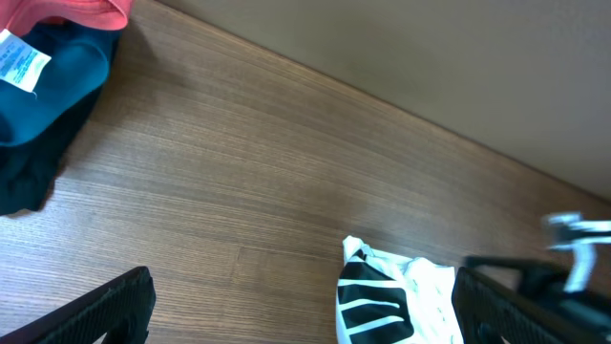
In the wrist view, how should the gripper be shifted to sit in line with the label, in cm?
Answer:
left 22.1 / up 4.4
Does the garment located at (102,14) lie left or right of the jaws?
Answer:
left
In the gripper's own coordinates, how far up or down is the garment located at (102,14) from its approach axis, in cm?
Answer:
up 7.8
